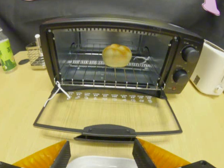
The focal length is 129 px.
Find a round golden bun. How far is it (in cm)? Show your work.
Pixel: (116, 55)
Endpoints: (102, 52), (131, 59)
Span in pixels = sqrt((131 - 102)**2 + (59 - 52)**2) = 30 px
Actual span ~ 6.6 cm
Distance = focal length * actual span / span in pixels = 129 * 6.6 / 30 = 28.4 cm
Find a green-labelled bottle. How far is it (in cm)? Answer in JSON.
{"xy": [3, 50], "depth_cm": 32.2}
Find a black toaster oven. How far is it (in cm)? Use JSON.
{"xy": [181, 63], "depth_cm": 22.7}
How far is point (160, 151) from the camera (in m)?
0.108
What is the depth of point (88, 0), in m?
0.425
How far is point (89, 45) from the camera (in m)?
0.433
